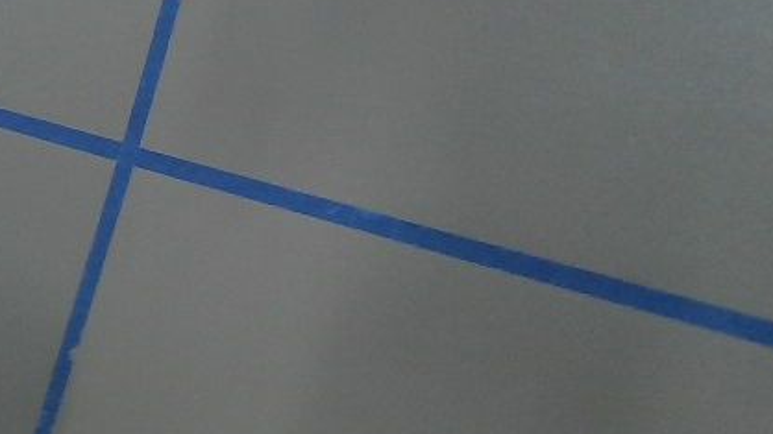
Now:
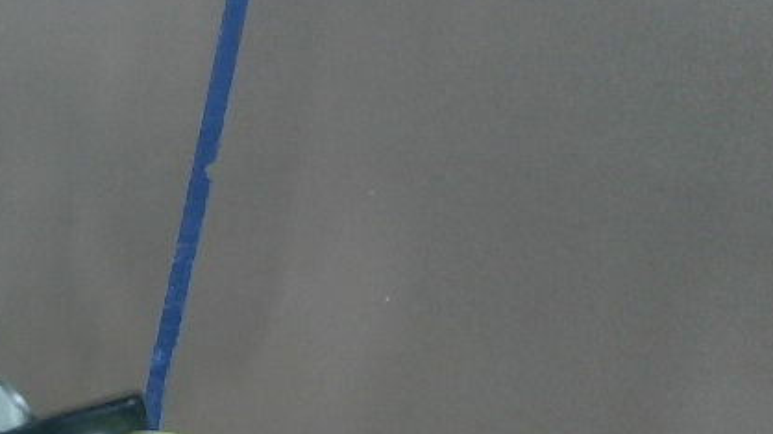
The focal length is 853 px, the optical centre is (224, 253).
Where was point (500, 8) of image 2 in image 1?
[306, 264]
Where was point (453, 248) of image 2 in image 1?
out of view
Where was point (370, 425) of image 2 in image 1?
out of view
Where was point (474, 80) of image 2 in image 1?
[279, 320]
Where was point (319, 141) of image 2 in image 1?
[156, 346]
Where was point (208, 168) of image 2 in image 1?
[68, 352]
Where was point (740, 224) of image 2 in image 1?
out of view
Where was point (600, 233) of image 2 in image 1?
out of view
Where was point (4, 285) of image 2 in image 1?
out of view
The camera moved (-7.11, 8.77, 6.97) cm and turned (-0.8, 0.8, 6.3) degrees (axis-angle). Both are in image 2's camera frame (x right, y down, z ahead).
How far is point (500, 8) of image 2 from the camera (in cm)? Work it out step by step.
In image 1: (306, 264)
Lens distortion: small
With the camera's turn undone = (306, 264) rotated by (0.8, -0.8, -6.3) degrees = (294, 244)
Disparity in y = 244 - 8 = 236 px
Pixels from centre = 244 - 253 = -9 px
Depth = (focal length * move down - pixels from centre * move ahead) / disparity = (853 * 8.77 - (-9) * 6.97) / 236 = (7480.81 - (-62.73)) / 236 = 7543.54 / 236 = 32.0 cm
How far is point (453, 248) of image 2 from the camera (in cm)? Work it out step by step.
In image 1: out of view, so can't triangulate
Depth by eye ≈ 32.1 cm
